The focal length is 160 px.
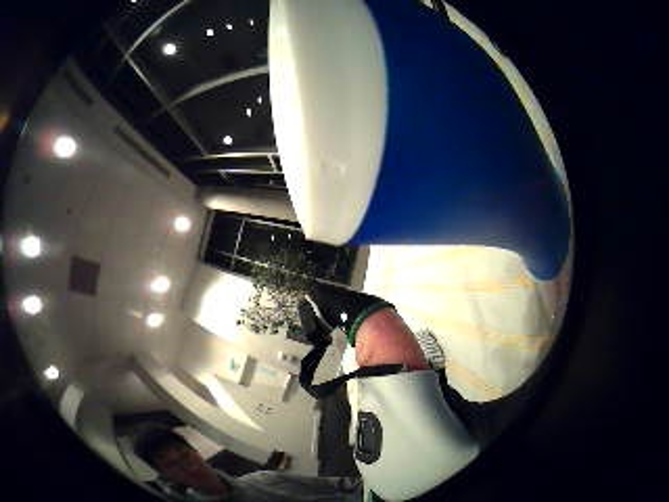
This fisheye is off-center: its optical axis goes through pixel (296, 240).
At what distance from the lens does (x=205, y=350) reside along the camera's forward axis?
9.503ft

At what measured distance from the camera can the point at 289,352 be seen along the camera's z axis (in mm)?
2730
